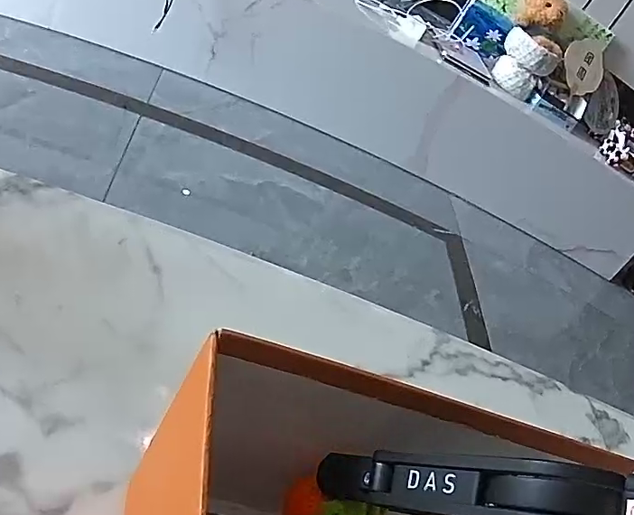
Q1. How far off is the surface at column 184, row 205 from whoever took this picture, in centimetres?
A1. About 119.0 cm.

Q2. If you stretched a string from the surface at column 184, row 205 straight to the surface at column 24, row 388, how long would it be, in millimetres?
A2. About 895 mm.

